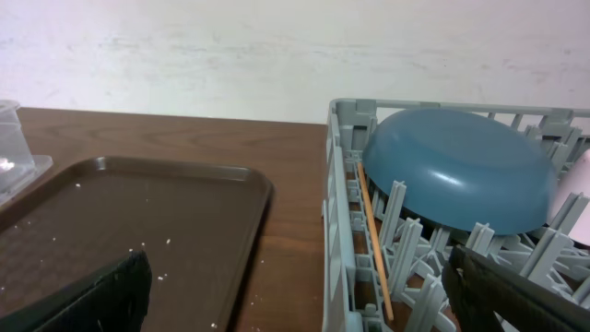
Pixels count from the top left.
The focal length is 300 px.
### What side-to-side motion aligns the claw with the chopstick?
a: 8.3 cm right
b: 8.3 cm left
a

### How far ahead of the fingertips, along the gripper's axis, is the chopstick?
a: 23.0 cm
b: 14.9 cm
b

